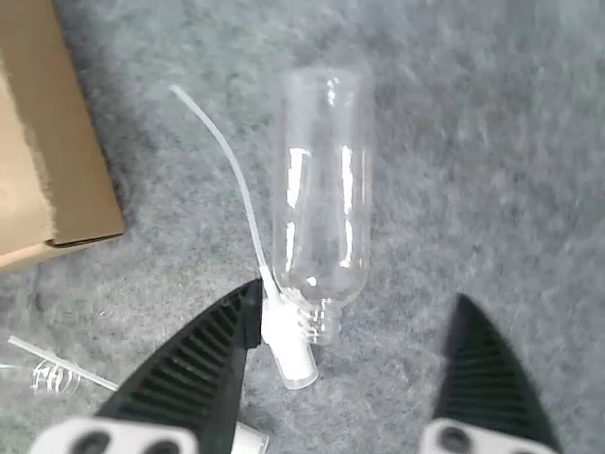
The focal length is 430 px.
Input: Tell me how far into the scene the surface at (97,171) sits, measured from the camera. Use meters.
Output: About 0.225 m.
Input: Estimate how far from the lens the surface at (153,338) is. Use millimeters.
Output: About 233 mm.
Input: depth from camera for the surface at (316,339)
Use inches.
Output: About 8.5 in.
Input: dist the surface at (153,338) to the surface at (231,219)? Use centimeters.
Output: About 7.9 cm.
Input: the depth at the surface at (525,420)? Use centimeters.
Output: About 7.9 cm.
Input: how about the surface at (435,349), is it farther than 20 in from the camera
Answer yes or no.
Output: No.
